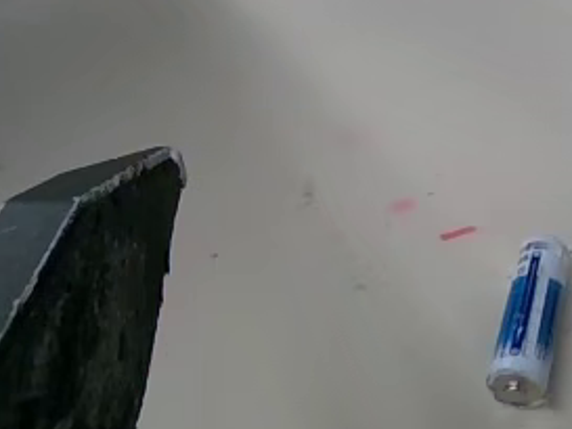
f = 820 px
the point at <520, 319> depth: 0.193 m
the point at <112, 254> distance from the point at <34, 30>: 0.270 m
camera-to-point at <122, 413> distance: 0.085 m
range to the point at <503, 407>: 0.192 m
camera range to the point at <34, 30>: 0.328 m
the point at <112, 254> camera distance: 0.082 m
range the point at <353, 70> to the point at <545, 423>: 0.155 m
